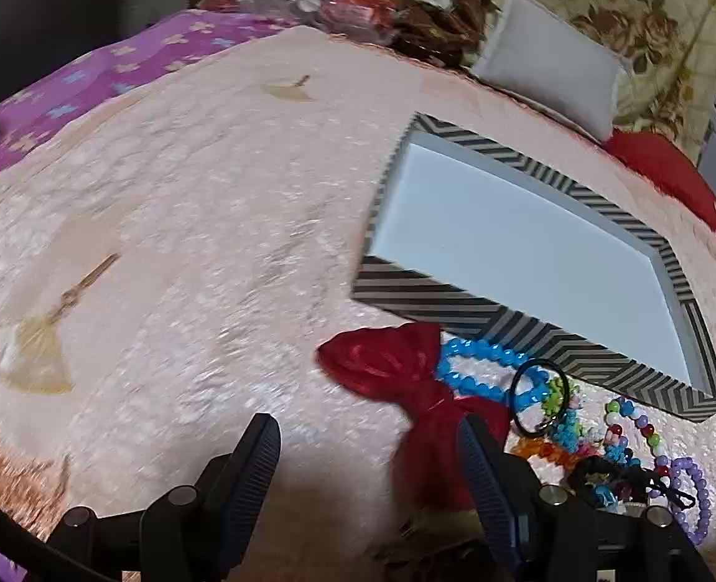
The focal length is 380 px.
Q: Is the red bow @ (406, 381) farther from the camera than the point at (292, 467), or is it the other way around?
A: The red bow @ (406, 381).
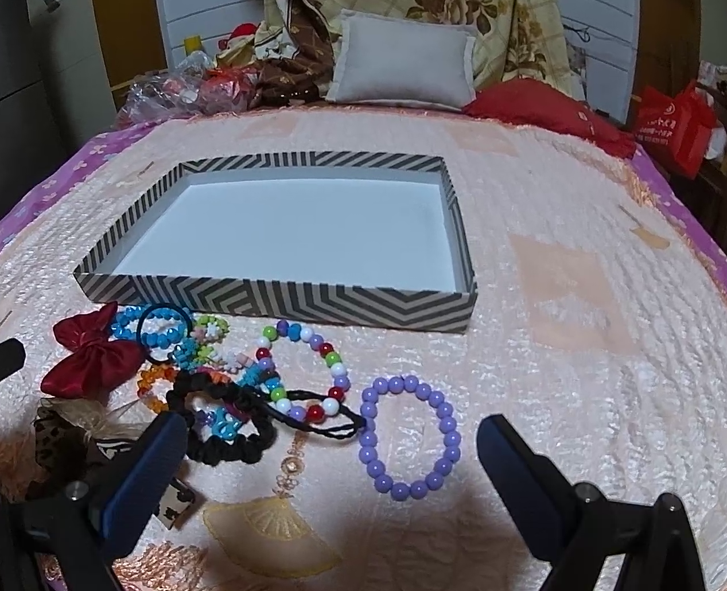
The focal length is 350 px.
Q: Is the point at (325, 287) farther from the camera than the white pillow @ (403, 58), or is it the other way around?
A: The white pillow @ (403, 58).
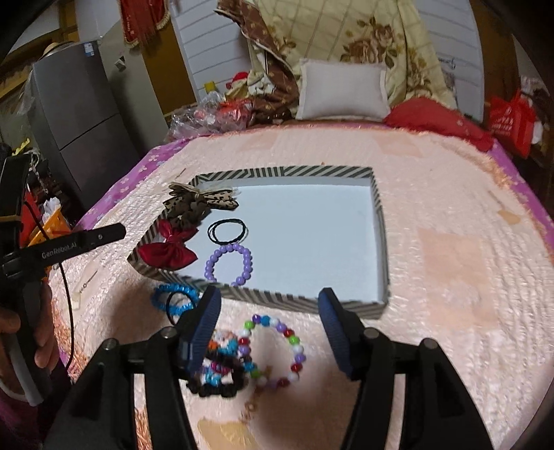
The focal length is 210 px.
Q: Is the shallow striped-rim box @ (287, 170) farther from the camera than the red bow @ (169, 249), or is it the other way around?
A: The shallow striped-rim box.
